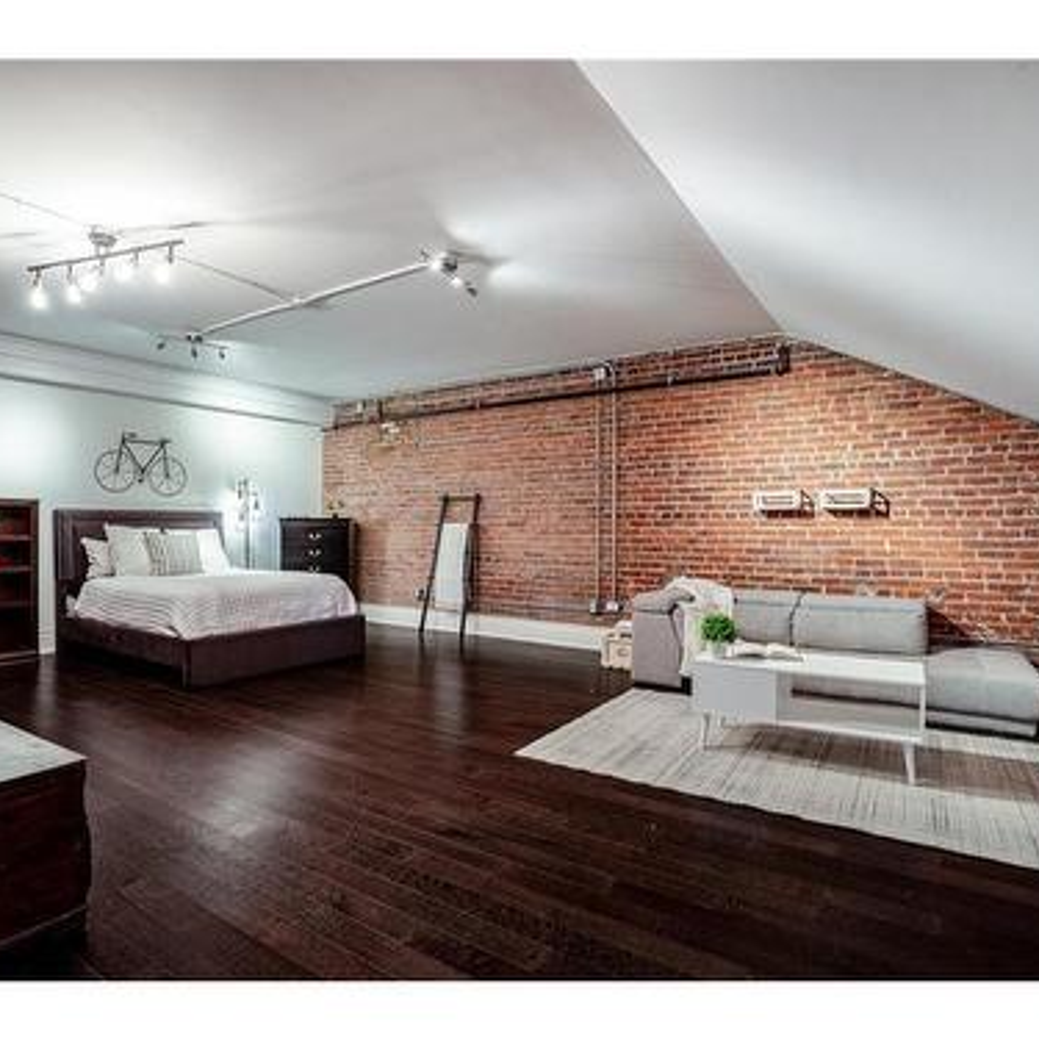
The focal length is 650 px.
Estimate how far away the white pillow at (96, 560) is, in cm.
580.1
